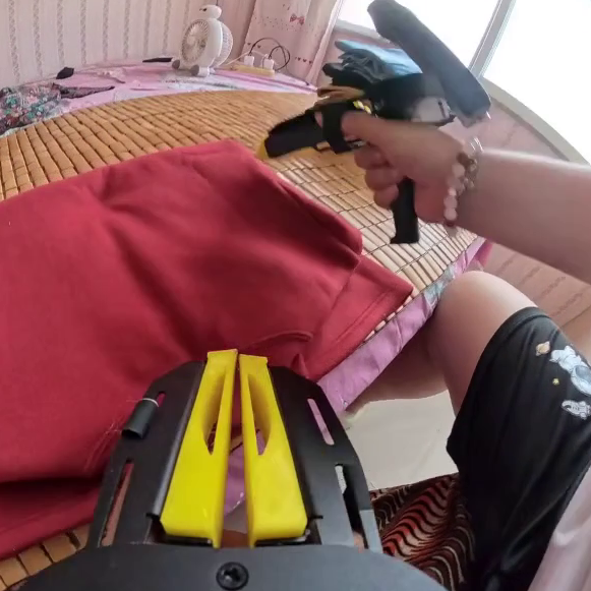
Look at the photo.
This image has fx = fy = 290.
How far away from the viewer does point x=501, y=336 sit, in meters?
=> Roughly 0.314 meters.
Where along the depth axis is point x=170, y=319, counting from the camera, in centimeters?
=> Its depth is about 21.5 centimeters.
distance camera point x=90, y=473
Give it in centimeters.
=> Point x=90, y=473 sits about 12.9 centimeters away.
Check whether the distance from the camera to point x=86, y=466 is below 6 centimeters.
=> No.
